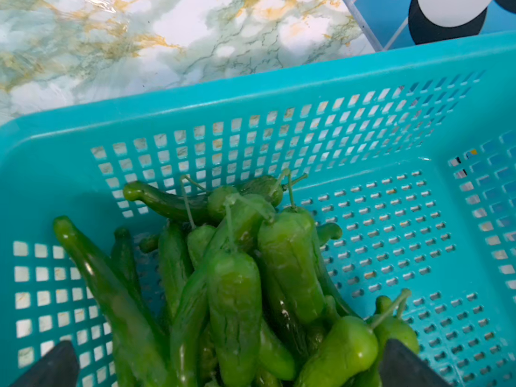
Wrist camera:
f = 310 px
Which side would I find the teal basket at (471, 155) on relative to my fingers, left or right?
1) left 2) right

2

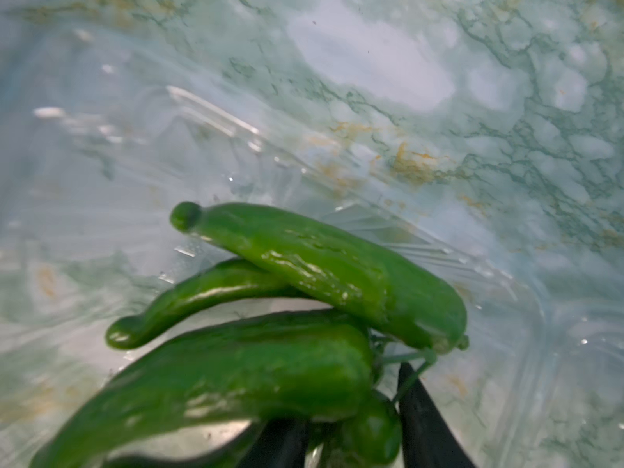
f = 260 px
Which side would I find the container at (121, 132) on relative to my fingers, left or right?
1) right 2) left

2

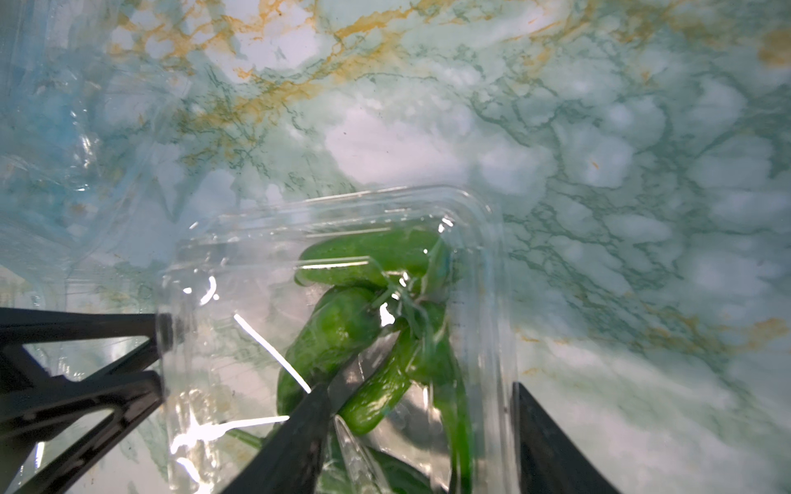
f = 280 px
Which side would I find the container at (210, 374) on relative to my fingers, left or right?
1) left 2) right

1

